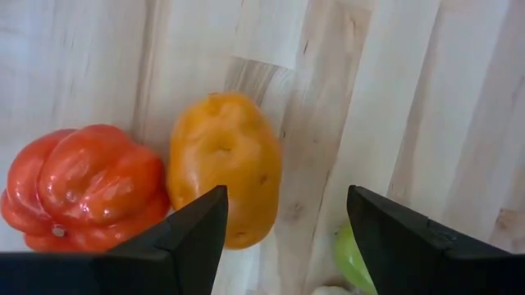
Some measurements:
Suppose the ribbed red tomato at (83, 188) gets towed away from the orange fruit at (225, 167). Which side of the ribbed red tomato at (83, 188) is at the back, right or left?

right

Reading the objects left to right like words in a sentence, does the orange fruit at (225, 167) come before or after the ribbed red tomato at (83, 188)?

after

